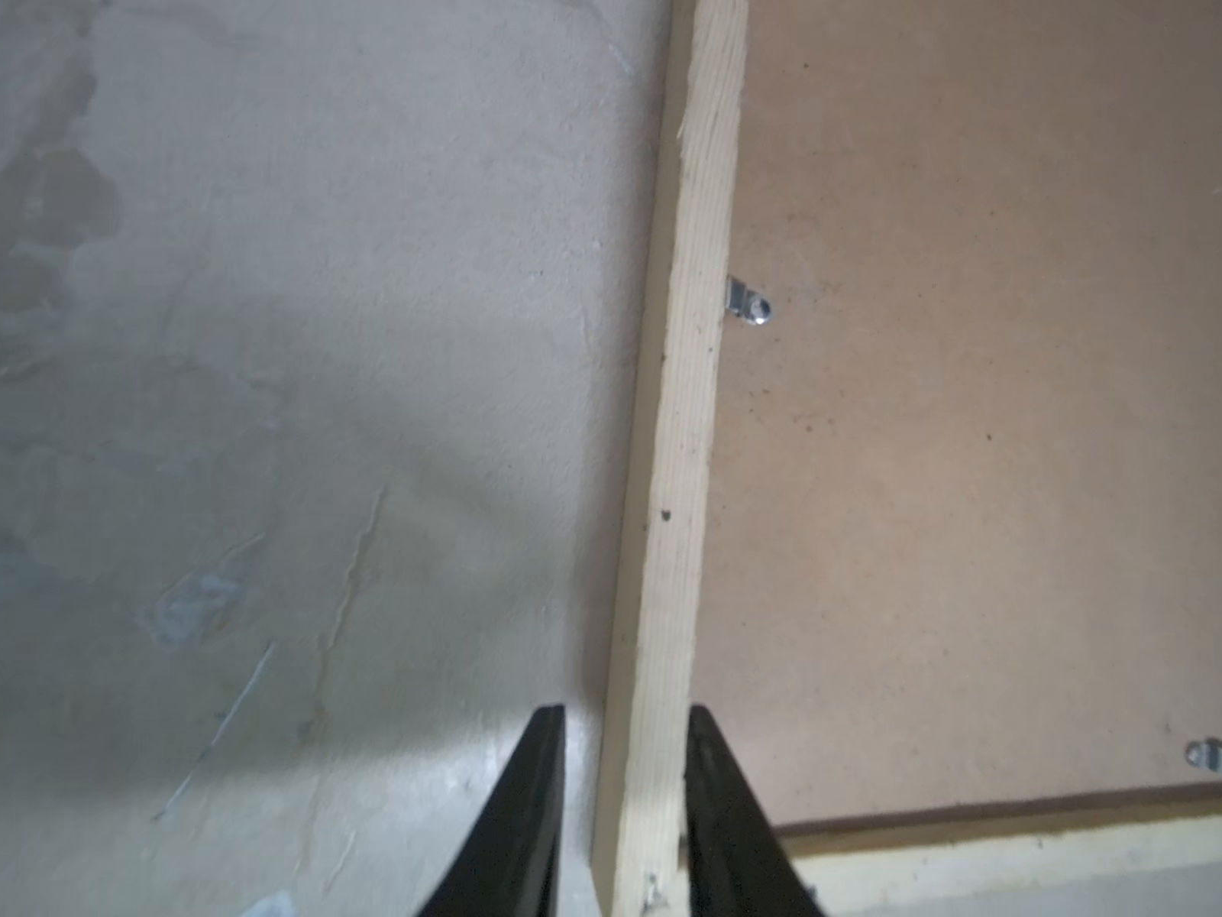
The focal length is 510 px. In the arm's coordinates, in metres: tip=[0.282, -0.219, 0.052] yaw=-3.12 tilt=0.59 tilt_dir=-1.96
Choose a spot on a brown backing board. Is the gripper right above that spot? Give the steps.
Brown backing board: pixel (1045, 501)
Going straight down, the gripper lands at: (579, 668)
Error right in the image ≈ 0.152 m
Error up in the image ≈ 0.037 m
Image right, in the arm's axes = (cos(yaw), sin(yaw)) = (cos(-3.12), sin(-3.12)) = (-1.000, -0.022)
Image up, in the arm's axes = (-sin(yaw), cos(yaw)) = (0.022, -1.000)
Move = error right × image right + error up × image up = 0.152 × (-1.000, -0.022) + 0.037 × (0.022, -1.000) = (-0.151, -0.040) m
Goal = tip + move = (0.282, -0.219) + (-0.151, -0.040) = (0.131, -0.259) m
Distance to move = √((-0.151)² + (-0.040)²) = 0.156 m
Lined up (within 0.02 m)? 0.156 ≥ 0.02, so no
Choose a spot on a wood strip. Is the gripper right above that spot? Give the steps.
Wood strip: pixel (658, 750)
Going straight down, the gripper lands at: (579, 668)
Error right in the image ≈ 0.014 m
Error up in the image ≈ -0.012 m
Image right, in the arm's axes = (cos(yaw), sin(yaw)) = (cos(-3.12), sin(-3.12)) = (-1.000, -0.022)
Image up, in the arm's axes = (-sin(yaw), cos(yaw)) = (0.022, -1.000)
Move = error right × image right + error up × image up = 0.014 × (-1.000, -0.022) + (-0.012) × (0.022, -1.000) = (-0.014, 0.012) m
Goal = tip + move = (0.282, -0.219) + (-0.014, 0.012) = (0.268, -0.207) m
Distance to move = √((-0.014)² + 0.012²) = 0.018 m
Lined up (within 0.02 m)? 0.018 < 0.02, so yes
